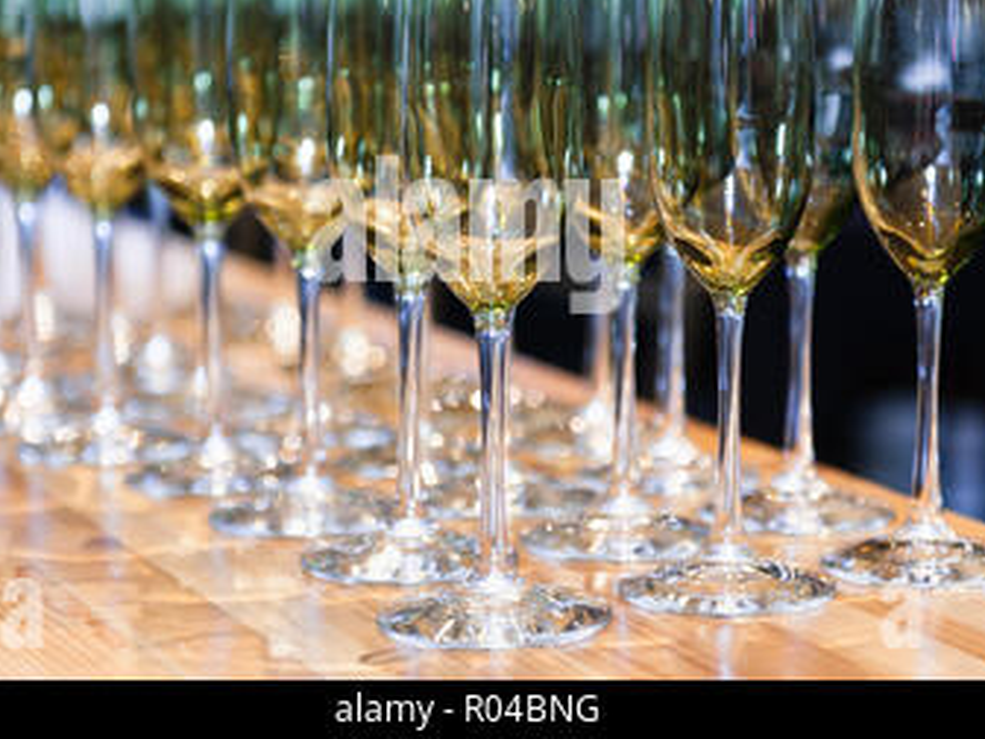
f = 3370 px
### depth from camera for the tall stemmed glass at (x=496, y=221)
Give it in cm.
100.9 cm.

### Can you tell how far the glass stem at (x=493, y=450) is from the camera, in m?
1.039 m.

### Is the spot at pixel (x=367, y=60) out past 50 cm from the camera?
Yep.

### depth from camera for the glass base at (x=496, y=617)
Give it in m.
1.030 m.

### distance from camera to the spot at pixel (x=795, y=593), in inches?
42.0 in.

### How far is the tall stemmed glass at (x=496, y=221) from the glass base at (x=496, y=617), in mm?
123 mm.

